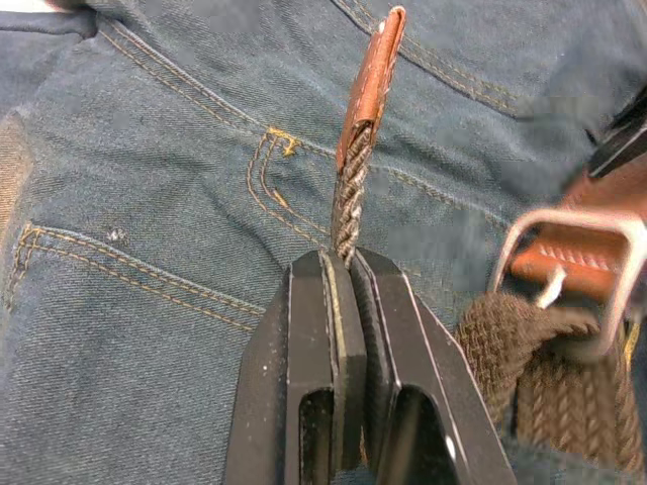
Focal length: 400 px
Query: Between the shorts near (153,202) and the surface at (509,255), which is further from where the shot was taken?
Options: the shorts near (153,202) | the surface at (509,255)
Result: the shorts near (153,202)
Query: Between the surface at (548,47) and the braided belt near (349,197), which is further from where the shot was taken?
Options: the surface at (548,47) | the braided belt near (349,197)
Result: the surface at (548,47)
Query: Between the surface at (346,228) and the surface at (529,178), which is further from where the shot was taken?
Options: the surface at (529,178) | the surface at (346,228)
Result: the surface at (529,178)
